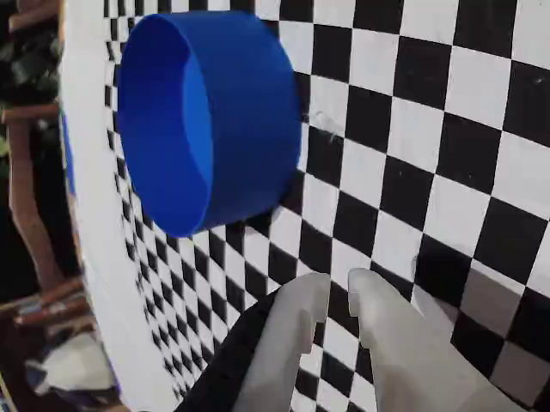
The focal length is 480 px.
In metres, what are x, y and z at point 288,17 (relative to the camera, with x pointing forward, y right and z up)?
(0.173, -0.008, 0.073)

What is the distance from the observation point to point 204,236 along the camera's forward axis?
10.71 inches

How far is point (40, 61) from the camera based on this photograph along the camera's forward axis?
2.697 ft

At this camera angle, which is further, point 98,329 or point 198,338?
point 98,329

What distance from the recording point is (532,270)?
4.79 inches

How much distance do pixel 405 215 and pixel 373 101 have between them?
39 millimetres

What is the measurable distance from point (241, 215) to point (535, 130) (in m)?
0.123

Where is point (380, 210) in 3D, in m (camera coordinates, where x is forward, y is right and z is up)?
(0.163, 0.025, -0.003)

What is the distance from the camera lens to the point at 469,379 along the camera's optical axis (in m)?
0.070

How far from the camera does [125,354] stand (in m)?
0.558

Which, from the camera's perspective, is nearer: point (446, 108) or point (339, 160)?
point (446, 108)

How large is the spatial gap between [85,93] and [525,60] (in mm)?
423

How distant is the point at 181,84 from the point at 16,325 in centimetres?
123.3

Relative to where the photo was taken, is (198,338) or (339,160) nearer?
(339,160)

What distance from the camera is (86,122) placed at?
0.430 meters

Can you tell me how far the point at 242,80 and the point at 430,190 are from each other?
0.248ft

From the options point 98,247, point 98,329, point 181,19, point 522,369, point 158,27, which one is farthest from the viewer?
point 98,329

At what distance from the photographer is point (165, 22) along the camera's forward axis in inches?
7.57

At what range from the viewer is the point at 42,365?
1.140 meters

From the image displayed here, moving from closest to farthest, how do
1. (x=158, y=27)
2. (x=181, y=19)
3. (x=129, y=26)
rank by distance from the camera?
(x=181, y=19) < (x=158, y=27) < (x=129, y=26)

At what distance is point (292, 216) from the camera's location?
0.200 meters

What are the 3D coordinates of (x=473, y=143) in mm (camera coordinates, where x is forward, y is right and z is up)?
(128, 47, 17)

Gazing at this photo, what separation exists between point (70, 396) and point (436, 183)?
1424 millimetres
